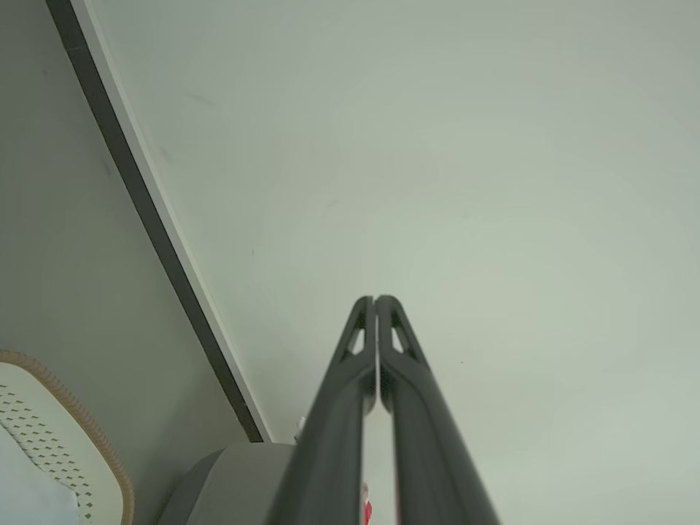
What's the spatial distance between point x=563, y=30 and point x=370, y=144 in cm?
Roughly 32.6 centimeters.
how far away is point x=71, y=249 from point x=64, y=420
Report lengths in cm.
Around 29.7 centimeters, point to point.
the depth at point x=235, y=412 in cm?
Maybe 97.3 centimeters.
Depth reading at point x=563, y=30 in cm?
Close to 50.5 centimeters.
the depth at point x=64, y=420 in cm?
Roughly 38.7 centimeters from the viewpoint.
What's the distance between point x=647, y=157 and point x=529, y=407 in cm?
Just about 61.4 centimeters.
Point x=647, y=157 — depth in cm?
The depth is 56.4 centimeters.
